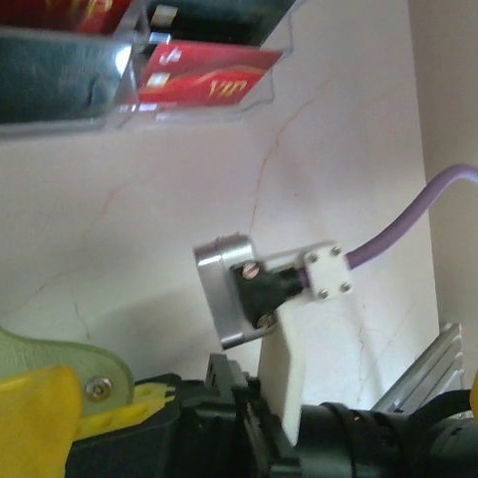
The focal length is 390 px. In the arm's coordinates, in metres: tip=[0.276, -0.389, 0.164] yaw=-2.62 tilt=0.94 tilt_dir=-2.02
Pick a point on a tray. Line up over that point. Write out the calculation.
Tray: pixel (39, 127)
Where the gripper would land: (57, 318)
Offset right in the picture ~ -0.010 m
Offset up in the picture ~ 0.090 m
Picture right, in the arm's axes = (cos(yaw), sin(yaw)) = (cos(-2.62), sin(-2.62)) = (-0.867, -0.498)
Picture up, in the arm's axes = (-sin(yaw), cos(yaw)) = (0.498, -0.867)
Move = offset right * picture right + offset up * picture up = -0.010 * (-0.867, -0.498) + 0.090 * (0.498, -0.867) = (0.053, -0.073) m
Target = tip + move = (0.276, -0.389) + (0.053, -0.073) = (0.329, -0.462) m
Distance to move = sqrt(0.053**2 + (-0.073)**2) = 0.090 m
Already lined up (within 0.02 m)? 0.090 >= 0.02, so no
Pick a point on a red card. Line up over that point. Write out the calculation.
Red card: pixel (208, 77)
Where the gripper would land: (57, 318)
Offset right in the picture ~ 0.066 m
Offset up in the picture ~ 0.128 m
Picture right, in the arm's axes = (cos(yaw), sin(yaw)) = (cos(-2.62), sin(-2.62)) = (-0.867, -0.498)
Picture up, in the arm's axes = (-sin(yaw), cos(yaw)) = (0.498, -0.867)
Move = offset right * picture right + offset up * picture up = 0.066 * (-0.867, -0.498) + 0.128 * (0.498, -0.867) = (0.007, -0.144) m
Target = tip + move = (0.276, -0.389) + (0.007, -0.144) = (0.283, -0.533) m
Distance to move = sqrt(0.007**2 + (-0.144)**2) = 0.144 m
Already lined up (within 0.02 m)? 0.144 >= 0.02, so no
